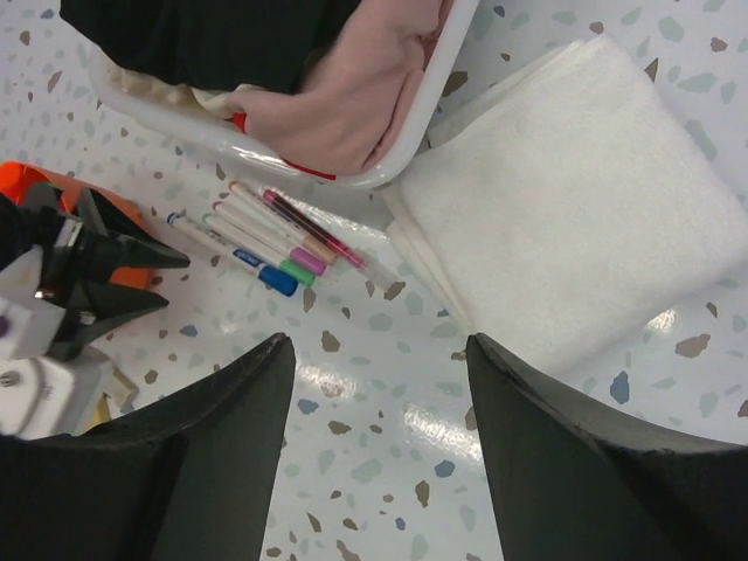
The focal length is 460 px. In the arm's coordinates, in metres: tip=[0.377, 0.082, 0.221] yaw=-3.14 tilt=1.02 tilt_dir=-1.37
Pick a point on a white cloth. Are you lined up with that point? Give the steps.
White cloth: pixel (562, 213)
Where the gripper would land if lowered straight down: (465, 340)
Error right in the picture ≈ 0.069 m
Error up in the picture ≈ 0.083 m
Picture right, in the arm's axes = (cos(yaw), sin(yaw)) = (cos(-3.14), sin(-3.14)) = (-1.000, -0.002)
Picture up, in the arm's axes = (-sin(yaw), cos(yaw)) = (0.002, -1.000)
Move = error right × picture right + error up × picture up = 0.069 × (-1.000, -0.002) + 0.083 × (0.002, -1.000) = (-0.069, -0.083) m
Target = tip + move = (0.377, 0.082) + (-0.069, -0.083) = (0.308, -0.001) m
Length of the move = √((-0.069)² + (-0.083)²) = 0.108 m
Lined up (within 0.02 m)? 0.108 ≥ 0.02, so no
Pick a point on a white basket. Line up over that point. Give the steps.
White basket: pixel (195, 127)
Where the gripper would land if lowered straight down: (465, 340)
Error right in the picture ≈ -0.161 m
Error up in the picture ≈ 0.140 m
Picture right, in the arm's axes = (cos(yaw), sin(yaw)) = (cos(-3.14), sin(-3.14)) = (-1.000, -0.002)
Picture up, in the arm's axes = (-sin(yaw), cos(yaw)) = (0.002, -1.000)
Move = error right × picture right + error up × picture up = -0.161 × (-1.000, -0.002) + 0.140 × (0.002, -1.000) = (0.161, -0.140) m
Target = tip + move = (0.377, 0.082) + (0.161, -0.140) = (0.538, -0.058) m
Length of the move = √(0.161² + (-0.140)²) = 0.213 m
Lined up to begin with (within 0.02 m)? 0.213 ≥ 0.02, so no
